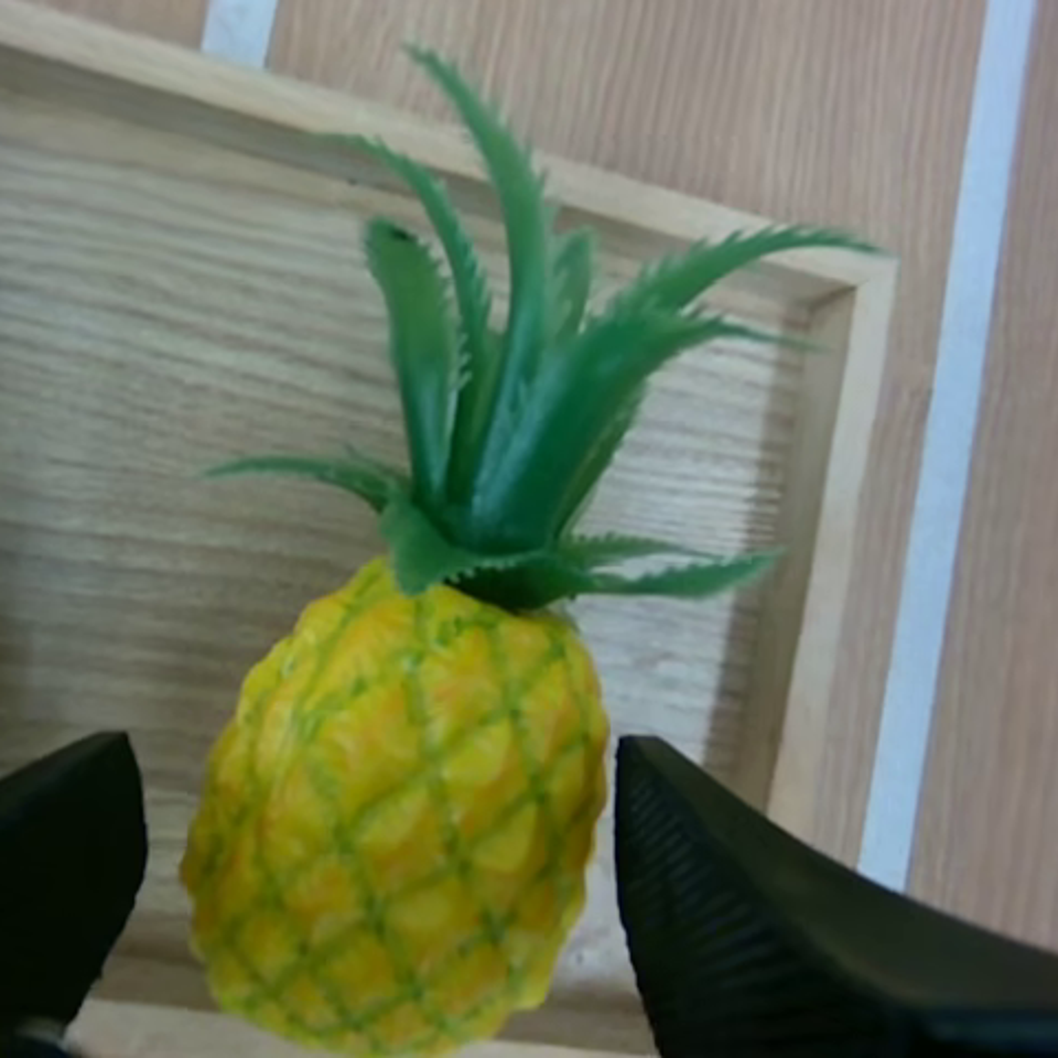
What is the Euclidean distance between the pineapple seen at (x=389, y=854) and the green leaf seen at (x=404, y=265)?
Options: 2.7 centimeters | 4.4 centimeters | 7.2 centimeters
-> 7.2 centimeters
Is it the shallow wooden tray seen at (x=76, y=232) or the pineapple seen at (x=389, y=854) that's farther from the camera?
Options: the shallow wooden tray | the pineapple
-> the shallow wooden tray
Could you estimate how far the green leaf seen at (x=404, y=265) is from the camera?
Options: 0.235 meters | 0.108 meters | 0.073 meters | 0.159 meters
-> 0.108 meters
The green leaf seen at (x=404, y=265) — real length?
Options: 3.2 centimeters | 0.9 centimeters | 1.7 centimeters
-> 3.2 centimeters
